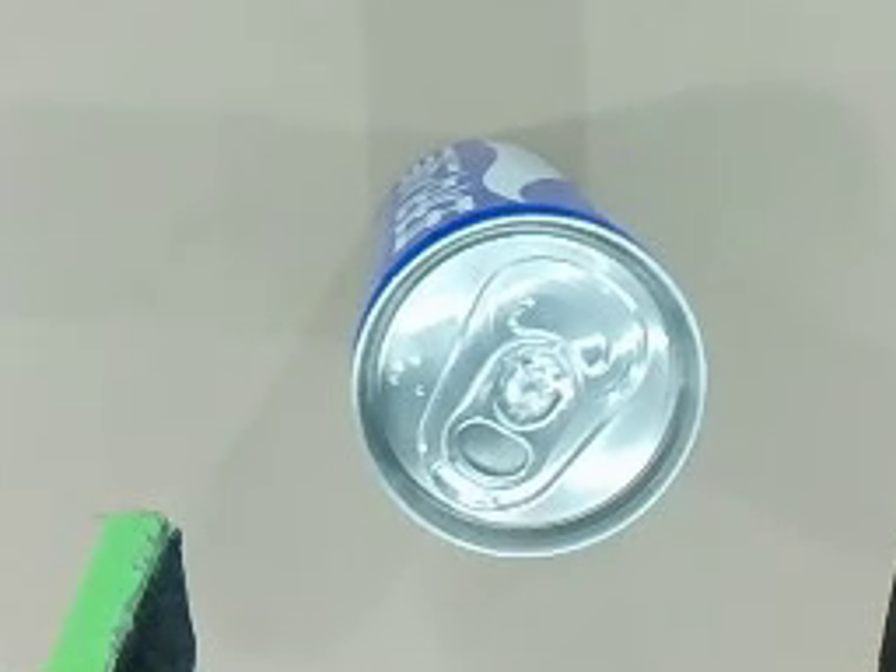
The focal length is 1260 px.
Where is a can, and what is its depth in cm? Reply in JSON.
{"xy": [526, 358], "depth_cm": 18.3}
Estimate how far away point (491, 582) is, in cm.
32.4
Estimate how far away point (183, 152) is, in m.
0.298
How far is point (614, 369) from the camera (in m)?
0.184
